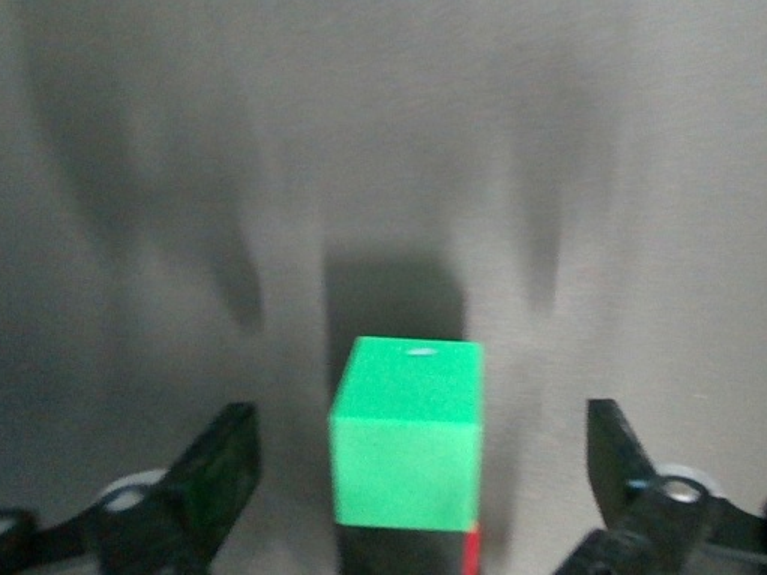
> Let me know the depth of the green cube at column 407, row 428. (in inches) Tell me briefly.
About 5.5 inches.
> Operator question: is the black cube at column 404, row 553 to the gripper's left in this view? (Y/N)
Y
> Find the left/right offset of the green cube at column 407, row 428 relative to the tips of the gripper. (in inches) Tell me briefly.
Something like 0.1 inches left.
